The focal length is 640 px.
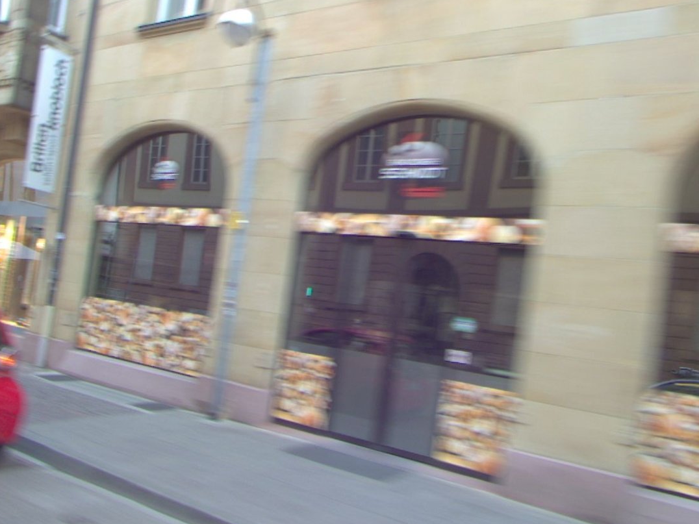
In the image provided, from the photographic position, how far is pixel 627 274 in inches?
219

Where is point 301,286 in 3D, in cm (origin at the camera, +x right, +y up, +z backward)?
(-60, -31, -804)

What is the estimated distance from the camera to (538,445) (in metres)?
5.70

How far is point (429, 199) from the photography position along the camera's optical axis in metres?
6.98

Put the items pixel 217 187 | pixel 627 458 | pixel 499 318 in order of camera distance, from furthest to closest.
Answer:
1. pixel 499 318
2. pixel 217 187
3. pixel 627 458

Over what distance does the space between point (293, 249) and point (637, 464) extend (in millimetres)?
4388

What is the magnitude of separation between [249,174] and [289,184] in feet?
1.65

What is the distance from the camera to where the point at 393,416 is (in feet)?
22.4

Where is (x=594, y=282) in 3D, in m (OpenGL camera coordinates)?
(2.17, -0.18, -5.68)

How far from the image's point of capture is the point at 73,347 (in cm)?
993

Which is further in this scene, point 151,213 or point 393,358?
point 151,213

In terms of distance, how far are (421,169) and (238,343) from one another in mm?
3020

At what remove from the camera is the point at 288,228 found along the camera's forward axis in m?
7.74

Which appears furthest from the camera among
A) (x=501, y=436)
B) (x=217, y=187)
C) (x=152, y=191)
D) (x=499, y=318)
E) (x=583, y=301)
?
(x=499, y=318)

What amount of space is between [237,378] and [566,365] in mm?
3950

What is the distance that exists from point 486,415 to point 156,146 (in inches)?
263

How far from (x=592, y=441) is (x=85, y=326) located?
7.73 m

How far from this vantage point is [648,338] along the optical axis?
5408 mm

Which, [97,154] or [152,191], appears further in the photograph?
[152,191]

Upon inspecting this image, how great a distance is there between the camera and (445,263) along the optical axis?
13.3 metres

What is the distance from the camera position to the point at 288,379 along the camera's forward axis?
767cm

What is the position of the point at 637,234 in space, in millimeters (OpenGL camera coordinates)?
(2480, 218, -5550)

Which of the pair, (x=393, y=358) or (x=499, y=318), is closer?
(x=393, y=358)
